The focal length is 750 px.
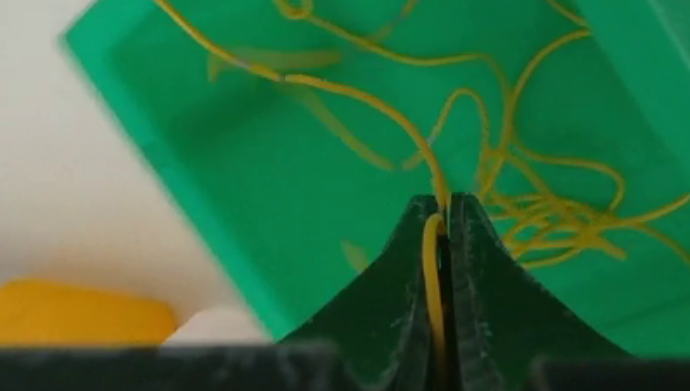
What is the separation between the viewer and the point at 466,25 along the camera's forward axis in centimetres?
20.7

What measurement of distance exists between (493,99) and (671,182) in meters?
0.055

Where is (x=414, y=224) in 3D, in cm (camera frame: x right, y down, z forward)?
(1.2, 0.4, 12.3)

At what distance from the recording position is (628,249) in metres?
0.214

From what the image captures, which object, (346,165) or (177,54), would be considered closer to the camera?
(177,54)

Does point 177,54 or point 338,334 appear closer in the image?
point 338,334

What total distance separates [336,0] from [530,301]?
6.19 inches

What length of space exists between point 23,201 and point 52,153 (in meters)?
0.040

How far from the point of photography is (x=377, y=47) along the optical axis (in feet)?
0.736

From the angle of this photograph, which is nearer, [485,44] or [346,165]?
[485,44]

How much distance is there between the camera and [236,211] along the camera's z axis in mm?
194

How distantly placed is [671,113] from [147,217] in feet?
0.819

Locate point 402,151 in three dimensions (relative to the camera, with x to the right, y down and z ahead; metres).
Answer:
(0.019, -0.014, 0.238)

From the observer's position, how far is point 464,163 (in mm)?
228

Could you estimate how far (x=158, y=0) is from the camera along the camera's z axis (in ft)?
0.520

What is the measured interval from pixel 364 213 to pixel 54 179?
163 mm

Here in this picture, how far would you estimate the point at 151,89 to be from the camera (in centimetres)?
18.9

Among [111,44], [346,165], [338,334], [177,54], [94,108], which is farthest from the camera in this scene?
[94,108]

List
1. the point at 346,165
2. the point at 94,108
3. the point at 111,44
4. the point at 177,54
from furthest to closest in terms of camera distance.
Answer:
the point at 94,108
the point at 346,165
the point at 177,54
the point at 111,44

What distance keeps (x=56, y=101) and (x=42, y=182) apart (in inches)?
1.85

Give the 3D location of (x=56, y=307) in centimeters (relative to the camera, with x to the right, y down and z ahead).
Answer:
(-12.7, 4.8, 36.2)

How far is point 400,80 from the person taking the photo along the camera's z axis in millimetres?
227

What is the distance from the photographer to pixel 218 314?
0.327 m
